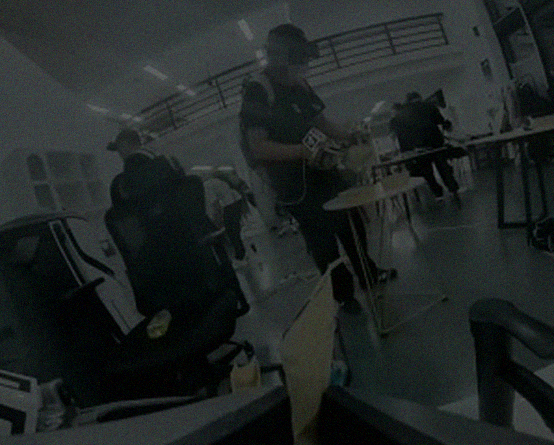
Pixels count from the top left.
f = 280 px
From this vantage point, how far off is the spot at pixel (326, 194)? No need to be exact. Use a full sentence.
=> From the viewpoint of this photo, the spot at pixel (326, 194) is 1.4 meters away.
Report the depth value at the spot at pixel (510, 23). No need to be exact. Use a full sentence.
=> From where the picture was taken, the spot at pixel (510, 23) is about 3.3 meters away.
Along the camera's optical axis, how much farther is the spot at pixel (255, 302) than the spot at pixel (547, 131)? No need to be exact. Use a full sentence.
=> Subtracting the depth of the spot at pixel (547, 131) from that of the spot at pixel (255, 302) gives 1.0 meters.
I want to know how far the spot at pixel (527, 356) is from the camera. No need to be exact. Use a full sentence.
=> The z-distance from the camera to the spot at pixel (527, 356) is 0.7 meters.
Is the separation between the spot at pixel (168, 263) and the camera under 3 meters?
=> yes
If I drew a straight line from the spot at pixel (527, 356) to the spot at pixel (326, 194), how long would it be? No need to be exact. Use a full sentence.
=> The direct distance between the spot at pixel (527, 356) and the spot at pixel (326, 194) works out to 1.2 meters.
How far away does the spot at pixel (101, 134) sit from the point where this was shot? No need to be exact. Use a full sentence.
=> The spot at pixel (101, 134) is at a depth of 3.4 meters.
